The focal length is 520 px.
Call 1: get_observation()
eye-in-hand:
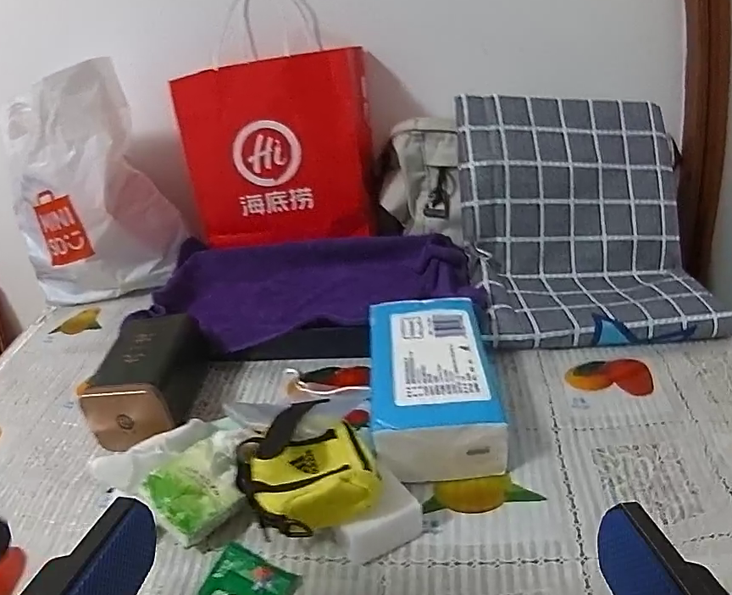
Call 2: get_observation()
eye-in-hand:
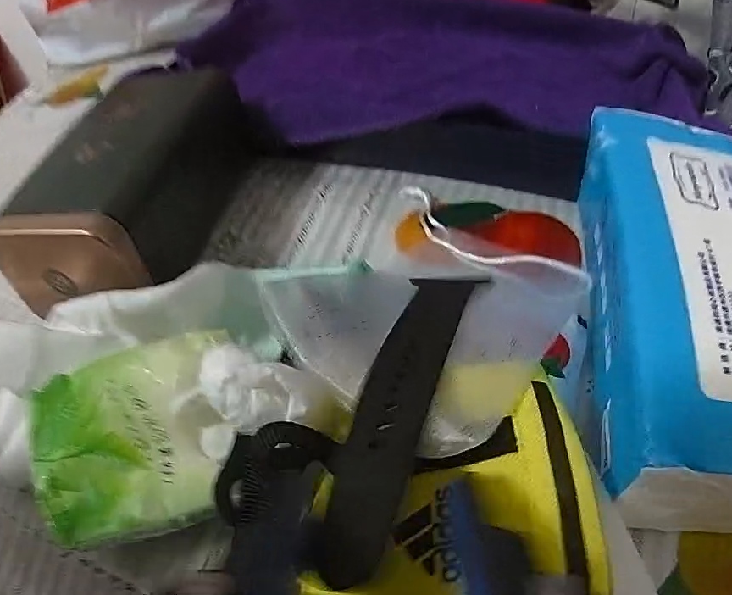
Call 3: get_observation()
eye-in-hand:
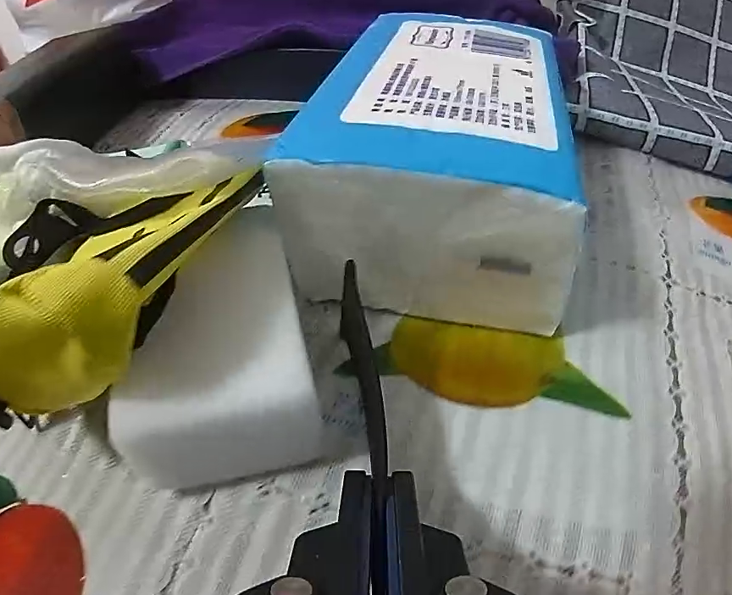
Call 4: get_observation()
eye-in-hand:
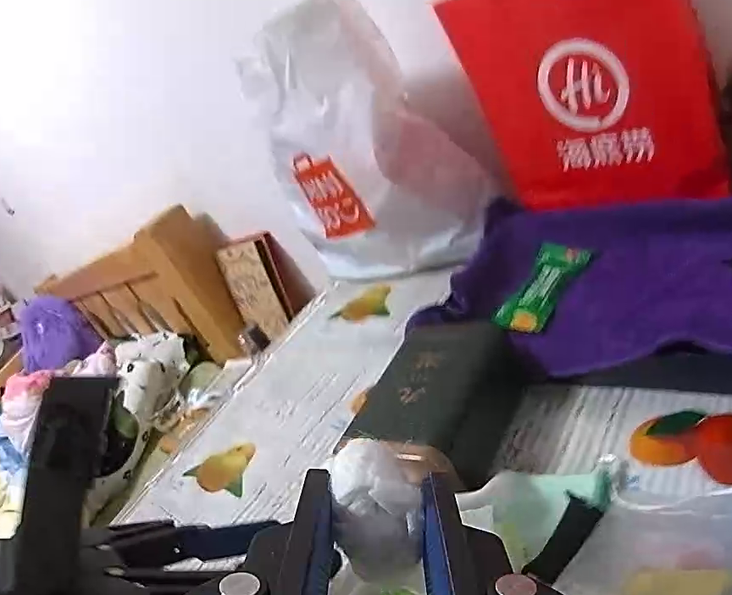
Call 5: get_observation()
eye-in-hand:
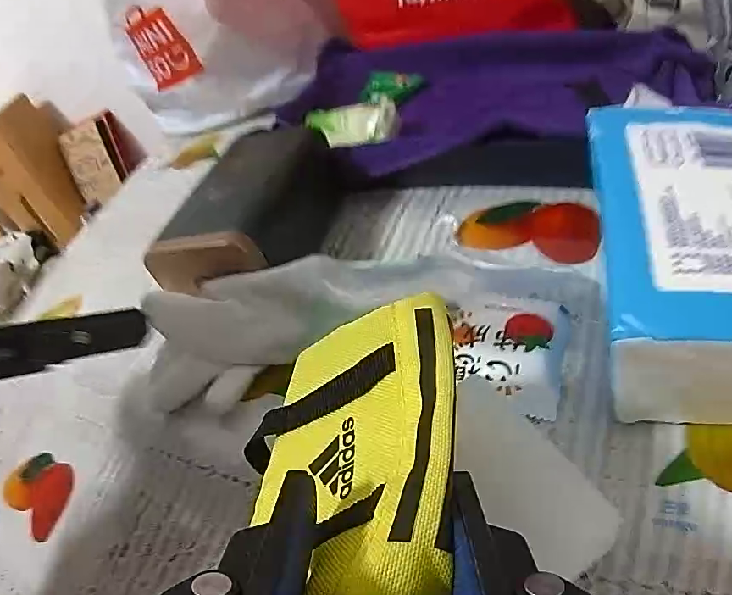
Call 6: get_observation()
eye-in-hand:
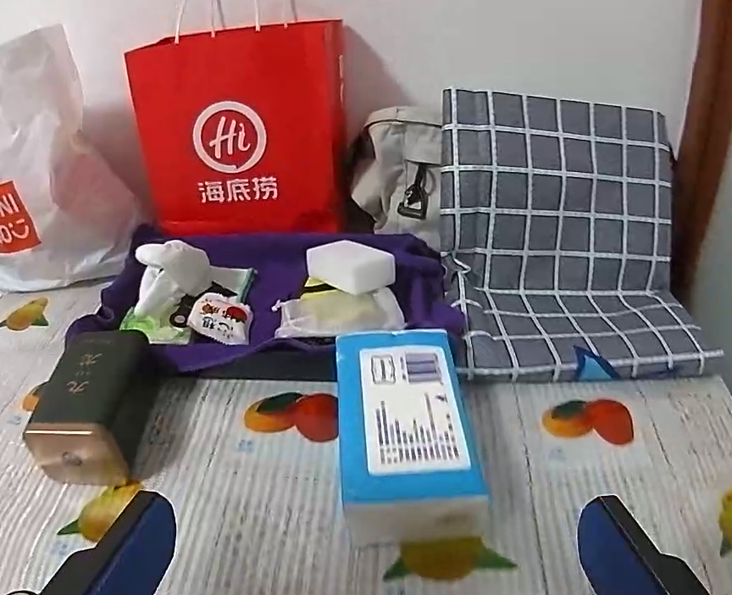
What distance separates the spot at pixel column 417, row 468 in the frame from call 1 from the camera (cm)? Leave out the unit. 34
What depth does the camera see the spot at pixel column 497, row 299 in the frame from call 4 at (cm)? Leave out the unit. 47
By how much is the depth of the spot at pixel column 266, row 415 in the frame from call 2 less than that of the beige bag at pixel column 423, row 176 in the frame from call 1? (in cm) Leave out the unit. 50
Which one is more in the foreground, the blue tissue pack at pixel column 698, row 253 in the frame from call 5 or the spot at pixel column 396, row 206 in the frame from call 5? blue tissue pack at pixel column 698, row 253 in the frame from call 5
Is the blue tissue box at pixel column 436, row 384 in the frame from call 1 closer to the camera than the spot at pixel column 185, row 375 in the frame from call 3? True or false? false
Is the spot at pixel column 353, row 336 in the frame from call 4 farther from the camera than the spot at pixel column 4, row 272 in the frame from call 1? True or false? false
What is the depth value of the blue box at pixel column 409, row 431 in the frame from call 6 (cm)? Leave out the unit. 33
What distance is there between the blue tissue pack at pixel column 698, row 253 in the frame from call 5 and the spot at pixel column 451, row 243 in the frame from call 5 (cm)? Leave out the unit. 15
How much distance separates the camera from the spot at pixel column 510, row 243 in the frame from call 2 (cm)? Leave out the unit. 23
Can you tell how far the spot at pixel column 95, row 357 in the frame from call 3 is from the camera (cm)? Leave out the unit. 10
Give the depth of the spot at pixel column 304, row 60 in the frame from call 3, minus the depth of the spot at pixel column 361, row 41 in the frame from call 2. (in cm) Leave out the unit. -9
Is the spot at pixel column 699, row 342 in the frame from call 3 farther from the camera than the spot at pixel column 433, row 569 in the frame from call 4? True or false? true
